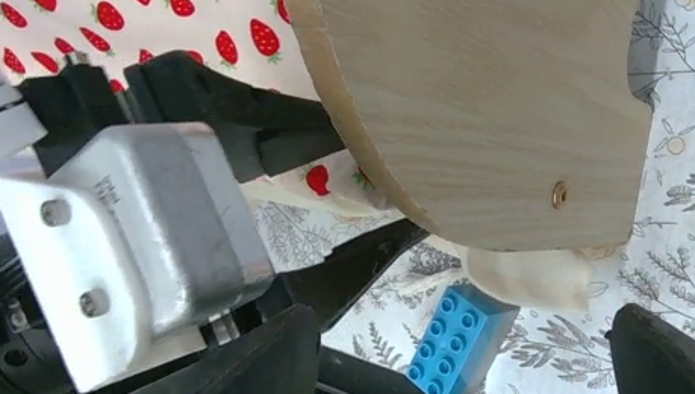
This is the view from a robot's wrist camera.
The spot at pixel <461, 53> appears at a camera distance of 195 millimetres.
In camera coordinates, the spot at pixel <648, 105> has a depth of 330 millimetres.
The spot at pixel <439, 25> lies at roughly 187 millimetres from the camera.
Between the spot at pixel <673, 270> and the spot at pixel <220, 182>, the more distant from the lens is the spot at pixel <673, 270>.
The depth of the spot at pixel <573, 91> exceeds that of the spot at pixel <498, 37> by 40 millimetres.
